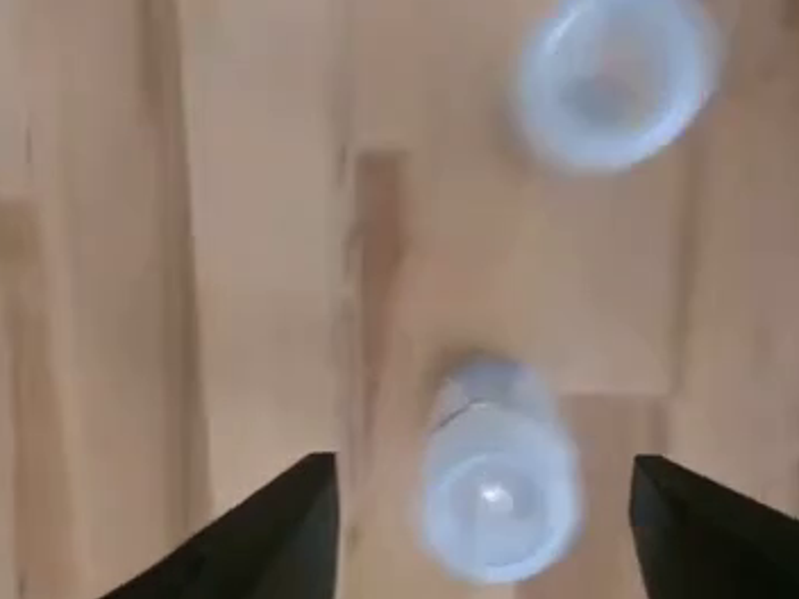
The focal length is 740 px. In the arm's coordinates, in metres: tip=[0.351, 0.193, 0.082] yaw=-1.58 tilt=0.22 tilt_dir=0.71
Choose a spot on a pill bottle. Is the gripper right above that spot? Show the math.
Pill bottle: pixel (493, 491)
Spot straight below the gripper: (512, 360)
Offset right in the image ≈ -0.002 m
Offset up in the image ≈ -0.016 m
Image right, in the arm's axes = (cos(yaw), sin(yaw)) = (cos(-1.58), sin(-1.58)) = (-0.009, -1.000)
Image up, in the arm's axes = (-sin(yaw), cos(yaw)) = (1.000, -0.009)
Move = offset right × image right + offset up × image up = -0.002 × (-0.009, -1.000) + (-0.016) × (1.000, -0.009) = (-0.016, 0.002) m
Target = tip + move = (0.351, 0.193) + (-0.016, 0.002) = (0.335, 0.195) m
Length of the move = √((-0.016)² + 0.002²) = 0.016 m
Lined up (within 0.02 m)? 0.016 < 0.02, so yes
